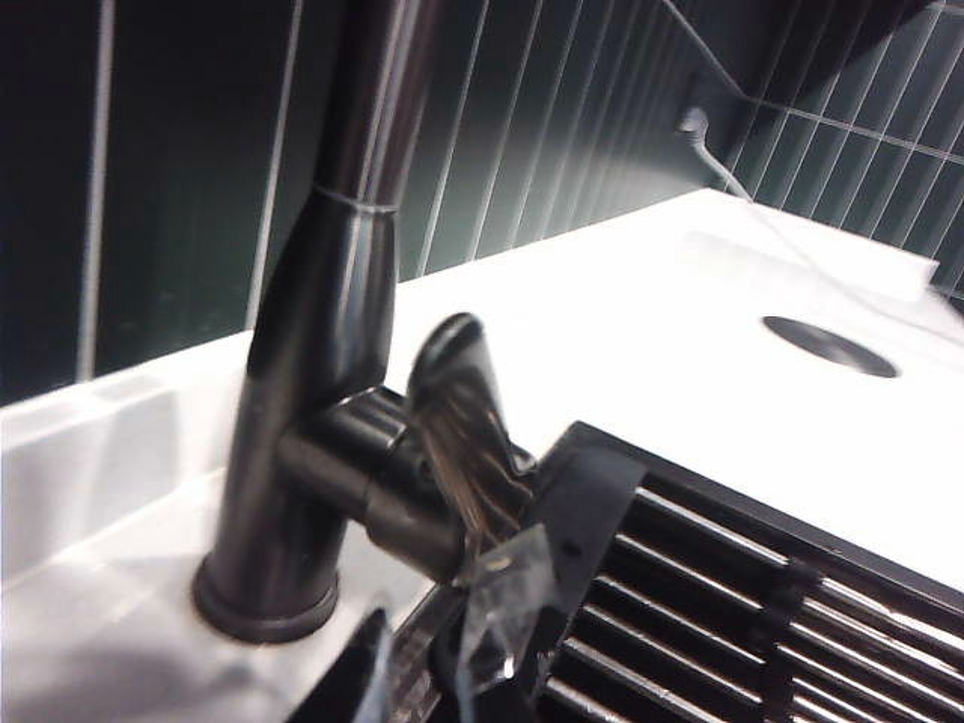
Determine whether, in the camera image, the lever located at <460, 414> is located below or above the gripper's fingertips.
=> above
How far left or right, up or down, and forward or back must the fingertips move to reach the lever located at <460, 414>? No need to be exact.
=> 0 cm right, 1 cm up and 4 cm forward
